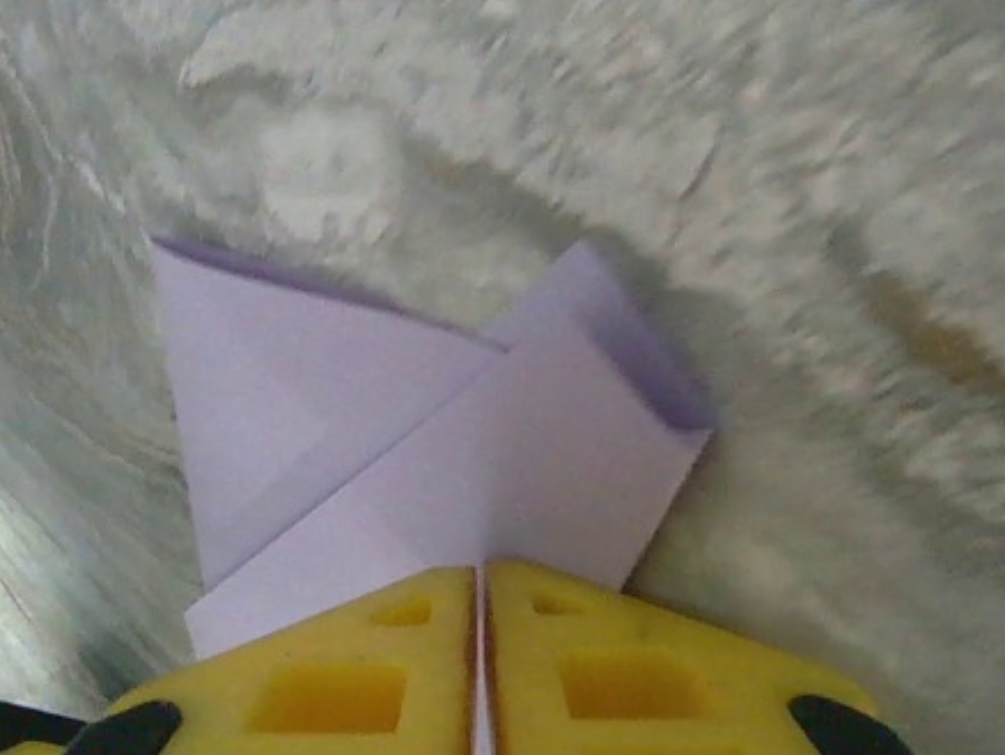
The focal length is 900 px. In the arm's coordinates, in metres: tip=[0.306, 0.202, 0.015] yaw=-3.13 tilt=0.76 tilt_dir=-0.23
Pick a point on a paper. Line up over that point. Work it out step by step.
Paper: pixel (370, 446)
Going straight down, the gripper lands at: (501, 594)
Offset right in the image: about -0.013 m
Offset up in the image: about 0.016 m
Image right, in the arm's axes = (cos(yaw), sin(yaw)) = (cos(-3.13), sin(-3.13)) = (-1.000, -0.012)
Image up, in the arm's axes = (-sin(yaw), cos(yaw)) = (0.012, -1.000)
Move = offset right * image right + offset up * image up = -0.013 * (-1.000, -0.012) + 0.016 * (0.012, -1.000) = (0.013, -0.016) m
Goal = tip + move = (0.306, 0.202) + (0.013, -0.016) = (0.319, 0.186) m
Distance to move = sqrt(0.013^2 + (-0.016)^2) = 0.021 m
Lined up to begin with (within 0.02 m)? 0.021 >= 0.02, so no
